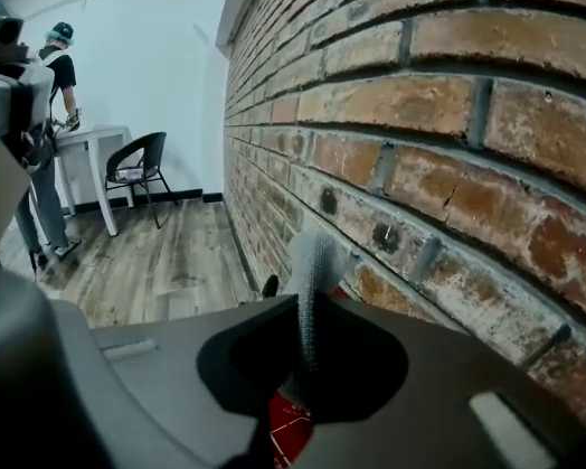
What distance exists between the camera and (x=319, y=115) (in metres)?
0.18

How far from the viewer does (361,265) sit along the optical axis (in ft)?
0.57

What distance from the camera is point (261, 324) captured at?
0.07 meters

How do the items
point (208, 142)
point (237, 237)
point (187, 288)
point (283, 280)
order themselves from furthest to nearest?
point (208, 142), point (237, 237), point (187, 288), point (283, 280)

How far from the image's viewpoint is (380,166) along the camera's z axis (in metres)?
0.13

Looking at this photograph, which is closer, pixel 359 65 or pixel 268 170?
pixel 359 65

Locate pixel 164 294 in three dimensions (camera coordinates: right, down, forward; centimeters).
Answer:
(-61.6, 30.2, 70.7)

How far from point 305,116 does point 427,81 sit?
6.85 inches

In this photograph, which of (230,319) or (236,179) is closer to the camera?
(230,319)

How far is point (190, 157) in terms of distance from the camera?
1.36m

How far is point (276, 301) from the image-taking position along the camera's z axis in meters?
0.10

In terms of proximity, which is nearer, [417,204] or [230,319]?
[230,319]

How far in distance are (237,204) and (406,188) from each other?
2.771 ft

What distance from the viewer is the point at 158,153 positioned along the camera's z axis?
1.07 m

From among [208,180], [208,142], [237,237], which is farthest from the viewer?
[208,180]

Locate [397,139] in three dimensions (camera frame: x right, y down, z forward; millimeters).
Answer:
(84, -76, 107)

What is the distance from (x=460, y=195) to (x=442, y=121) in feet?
0.17

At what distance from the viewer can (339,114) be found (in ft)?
0.51

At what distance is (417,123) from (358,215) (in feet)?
0.33

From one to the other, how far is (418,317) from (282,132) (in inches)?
13.39

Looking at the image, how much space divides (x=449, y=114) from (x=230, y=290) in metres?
0.91

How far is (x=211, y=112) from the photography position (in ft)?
3.86

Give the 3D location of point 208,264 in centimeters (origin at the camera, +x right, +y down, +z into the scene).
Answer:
(-47.9, 17.7, 91.9)
